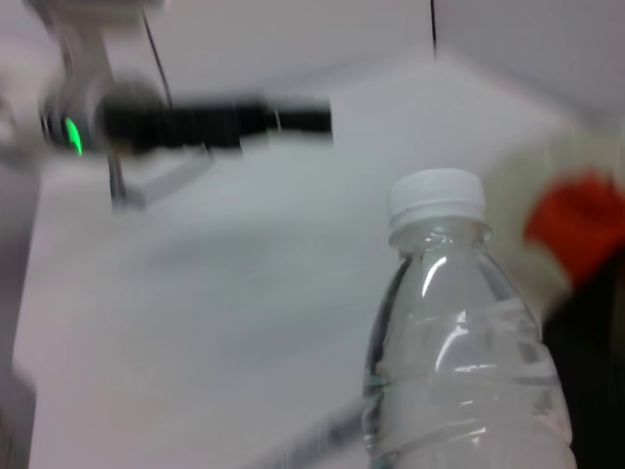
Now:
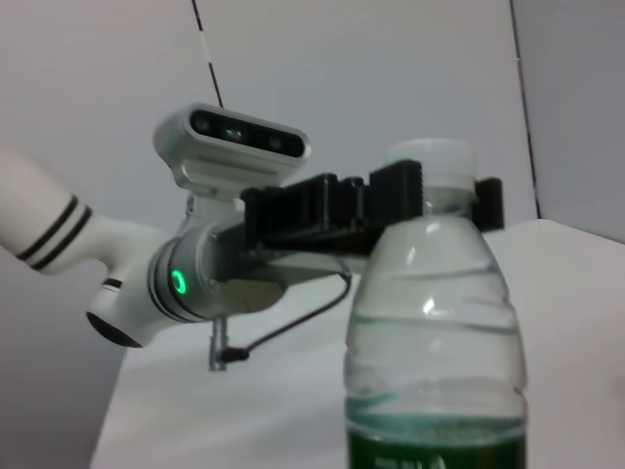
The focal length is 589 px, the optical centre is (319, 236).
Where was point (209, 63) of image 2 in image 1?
out of view
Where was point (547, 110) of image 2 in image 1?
out of view
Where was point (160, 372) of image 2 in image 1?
[68, 201]
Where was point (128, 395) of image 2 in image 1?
[39, 222]
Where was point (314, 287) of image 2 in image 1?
hidden
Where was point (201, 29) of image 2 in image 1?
out of view
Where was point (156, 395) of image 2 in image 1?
[67, 221]
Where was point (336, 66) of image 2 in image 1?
out of view
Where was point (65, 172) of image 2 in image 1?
out of view
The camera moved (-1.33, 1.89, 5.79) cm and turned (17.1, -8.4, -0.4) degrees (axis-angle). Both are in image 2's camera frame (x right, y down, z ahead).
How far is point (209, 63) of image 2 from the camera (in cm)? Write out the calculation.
In image 1: out of view, so can't triangulate
Estimated depth: about 77.7 cm
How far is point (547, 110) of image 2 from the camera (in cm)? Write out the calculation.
In image 1: out of view, so can't triangulate
Estimated depth: about 80.7 cm
